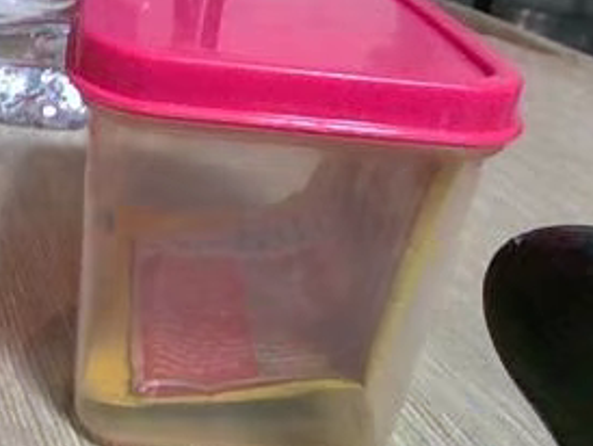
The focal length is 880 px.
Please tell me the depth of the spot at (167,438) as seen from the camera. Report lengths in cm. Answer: 14.3
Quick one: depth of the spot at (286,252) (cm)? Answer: 13.0
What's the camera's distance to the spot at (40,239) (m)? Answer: 0.192
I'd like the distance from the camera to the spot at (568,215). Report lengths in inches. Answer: 10.1
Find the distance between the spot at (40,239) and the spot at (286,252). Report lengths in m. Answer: 0.083
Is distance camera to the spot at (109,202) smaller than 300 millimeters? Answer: yes
